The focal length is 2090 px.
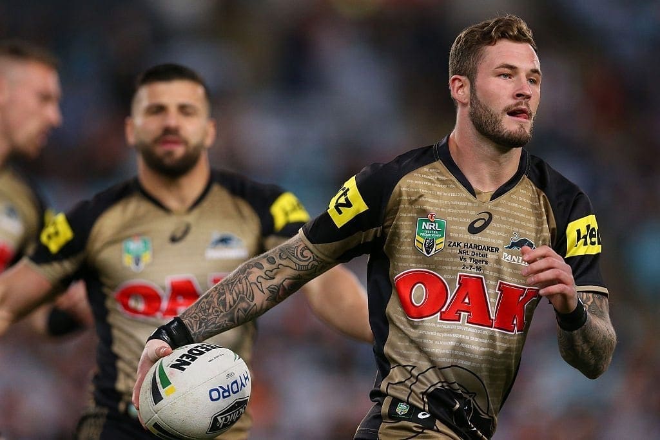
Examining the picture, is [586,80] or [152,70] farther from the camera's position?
[586,80]

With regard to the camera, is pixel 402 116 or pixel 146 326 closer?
pixel 146 326

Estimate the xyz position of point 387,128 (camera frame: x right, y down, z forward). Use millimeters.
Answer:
(727, -1153, 26344)

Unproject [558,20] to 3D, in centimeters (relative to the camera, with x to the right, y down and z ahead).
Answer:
(300, -262, 2747)

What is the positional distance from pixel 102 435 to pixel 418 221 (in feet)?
12.5

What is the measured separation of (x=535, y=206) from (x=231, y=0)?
1936cm

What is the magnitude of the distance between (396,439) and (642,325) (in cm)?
1365

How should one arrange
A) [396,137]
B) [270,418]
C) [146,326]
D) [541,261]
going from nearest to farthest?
1. [541,261]
2. [146,326]
3. [270,418]
4. [396,137]

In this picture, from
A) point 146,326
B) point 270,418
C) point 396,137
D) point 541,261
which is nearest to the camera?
point 541,261

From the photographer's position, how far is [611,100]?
26172 mm

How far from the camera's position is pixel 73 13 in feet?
93.1

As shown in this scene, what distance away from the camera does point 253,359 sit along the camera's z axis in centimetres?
2158

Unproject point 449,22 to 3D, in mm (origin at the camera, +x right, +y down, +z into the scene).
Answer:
(1541, -2542, 26953)

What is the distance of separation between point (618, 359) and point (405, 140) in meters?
5.80

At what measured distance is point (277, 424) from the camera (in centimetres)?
2070

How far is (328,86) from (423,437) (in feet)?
59.5

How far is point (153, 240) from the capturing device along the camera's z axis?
13.0 metres

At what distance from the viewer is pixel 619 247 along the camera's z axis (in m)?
23.3

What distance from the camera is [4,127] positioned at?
16.7 metres

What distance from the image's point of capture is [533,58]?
9.45m

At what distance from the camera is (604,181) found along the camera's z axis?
79.5 feet

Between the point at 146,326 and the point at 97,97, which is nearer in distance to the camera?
the point at 146,326

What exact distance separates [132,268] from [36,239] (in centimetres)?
289
